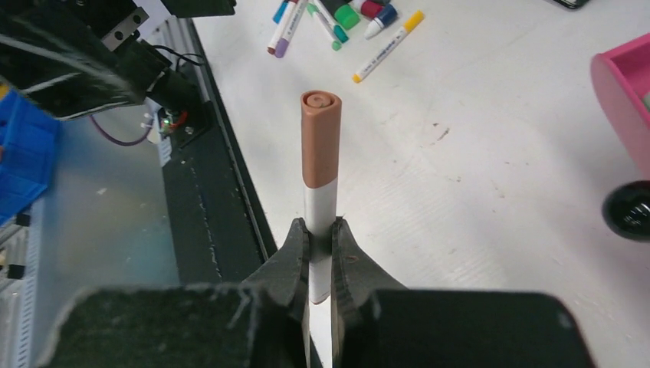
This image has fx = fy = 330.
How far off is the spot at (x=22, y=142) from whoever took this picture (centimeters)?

70.4 cm

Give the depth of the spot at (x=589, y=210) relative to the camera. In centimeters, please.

27.8 cm

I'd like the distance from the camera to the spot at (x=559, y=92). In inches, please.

12.7 in

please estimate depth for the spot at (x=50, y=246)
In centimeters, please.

62.9 cm

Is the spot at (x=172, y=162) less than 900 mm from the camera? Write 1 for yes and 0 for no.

1

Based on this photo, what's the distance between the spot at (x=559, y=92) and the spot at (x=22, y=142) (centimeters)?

96.0 cm

